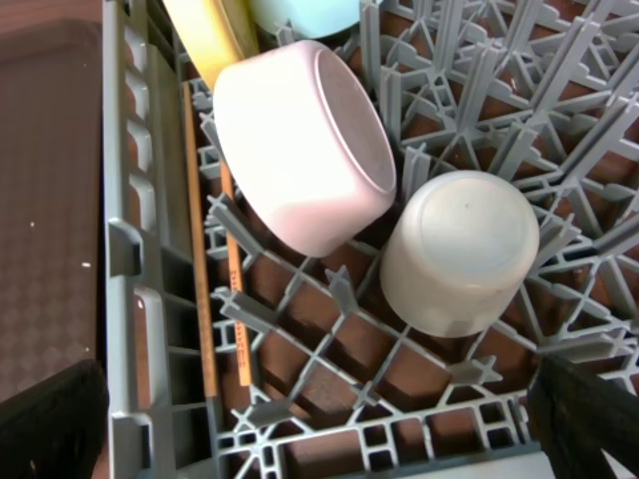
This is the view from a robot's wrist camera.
### With pixel x increasing to the right, is the cup's x-coordinate minus the image centre's x positive or negative?
positive

### Would pulling the cup to the right bring it closer to the centre of the photo?
no

